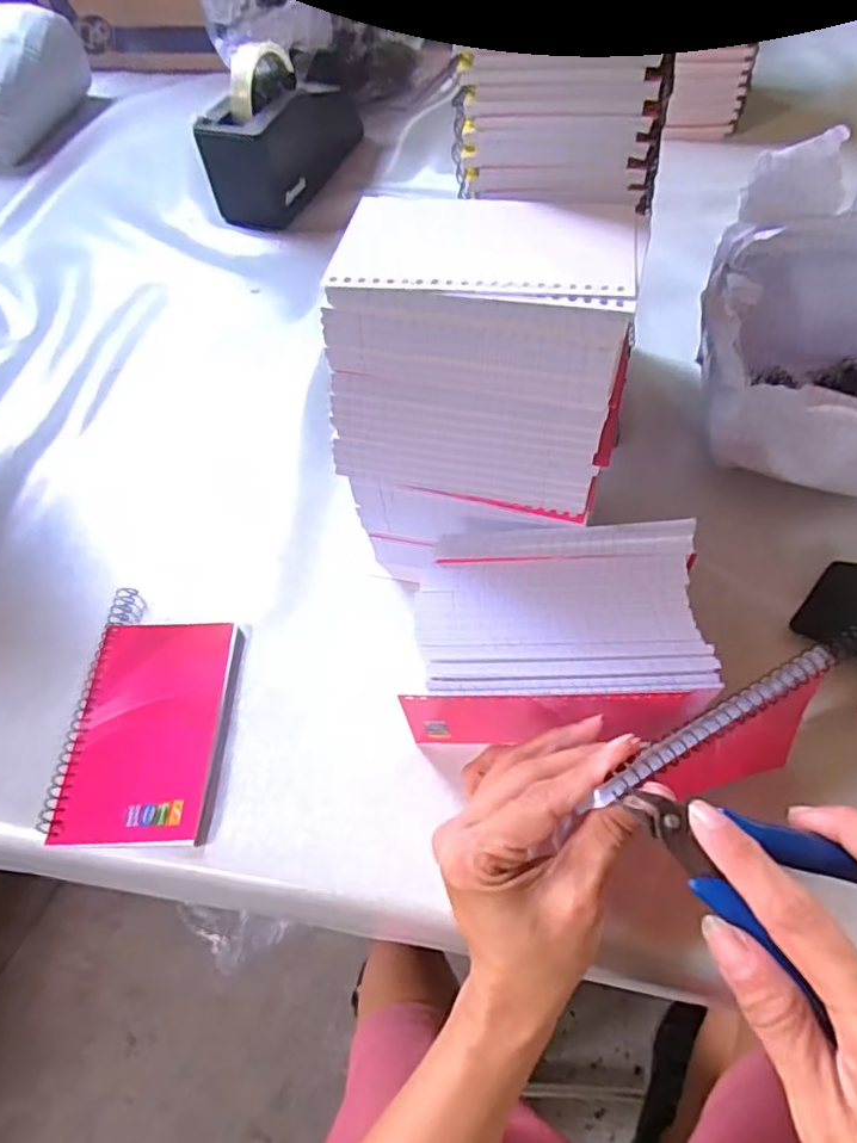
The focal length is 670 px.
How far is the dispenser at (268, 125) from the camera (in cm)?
67.6
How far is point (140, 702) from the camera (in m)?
0.391
